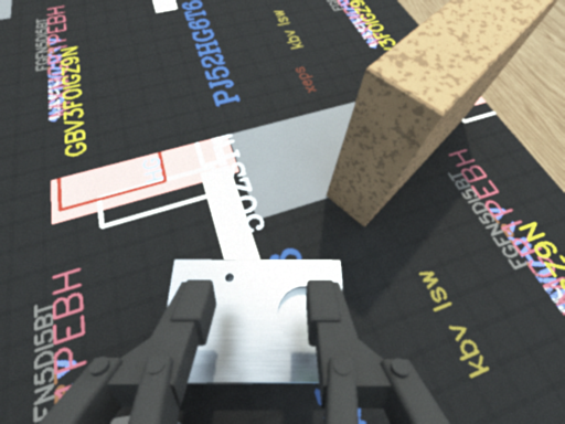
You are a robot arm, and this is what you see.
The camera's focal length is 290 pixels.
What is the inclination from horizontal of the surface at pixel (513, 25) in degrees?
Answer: 0 deg.
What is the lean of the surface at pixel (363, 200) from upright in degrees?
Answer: 0 deg.
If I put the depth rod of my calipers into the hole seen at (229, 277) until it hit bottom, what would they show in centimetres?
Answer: 0.9 centimetres.
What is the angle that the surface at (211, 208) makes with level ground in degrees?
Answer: 0 deg.
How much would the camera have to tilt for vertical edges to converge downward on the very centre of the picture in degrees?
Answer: 26 deg.
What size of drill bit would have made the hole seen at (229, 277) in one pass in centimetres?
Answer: 0.5 centimetres.
